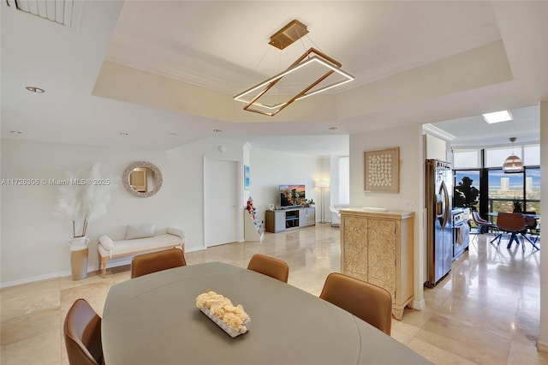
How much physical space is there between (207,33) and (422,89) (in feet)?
6.07

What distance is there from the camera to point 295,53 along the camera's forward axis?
212 centimetres

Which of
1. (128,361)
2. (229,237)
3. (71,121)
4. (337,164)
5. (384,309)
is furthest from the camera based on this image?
(337,164)

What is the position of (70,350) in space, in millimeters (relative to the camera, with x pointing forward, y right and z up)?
(1149, -922, -763)

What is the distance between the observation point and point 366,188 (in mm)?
3592

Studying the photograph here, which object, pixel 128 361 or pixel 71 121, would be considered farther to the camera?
pixel 71 121

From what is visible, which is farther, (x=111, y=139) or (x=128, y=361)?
(x=111, y=139)

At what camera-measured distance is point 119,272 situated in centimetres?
427

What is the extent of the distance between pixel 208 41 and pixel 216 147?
4085 mm

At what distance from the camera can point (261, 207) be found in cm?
773

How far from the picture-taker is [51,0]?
3.23 ft

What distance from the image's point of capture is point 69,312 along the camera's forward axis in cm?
135

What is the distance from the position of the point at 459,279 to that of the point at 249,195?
16.2 ft

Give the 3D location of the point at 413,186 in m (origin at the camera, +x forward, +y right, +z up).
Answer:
(3.14, 1.72, -0.05)

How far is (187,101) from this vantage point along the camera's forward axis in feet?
8.30

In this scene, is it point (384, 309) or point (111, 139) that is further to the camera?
point (111, 139)

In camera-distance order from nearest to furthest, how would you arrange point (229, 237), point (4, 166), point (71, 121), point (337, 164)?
point (71, 121)
point (4, 166)
point (229, 237)
point (337, 164)

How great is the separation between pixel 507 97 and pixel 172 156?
204 inches

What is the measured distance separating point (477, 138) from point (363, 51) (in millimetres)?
5509

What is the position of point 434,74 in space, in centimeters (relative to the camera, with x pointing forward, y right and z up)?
(217, 137, 92)

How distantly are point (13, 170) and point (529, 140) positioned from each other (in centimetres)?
1041

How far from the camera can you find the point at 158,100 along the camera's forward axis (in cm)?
234

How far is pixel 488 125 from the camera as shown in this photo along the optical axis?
4.58 meters
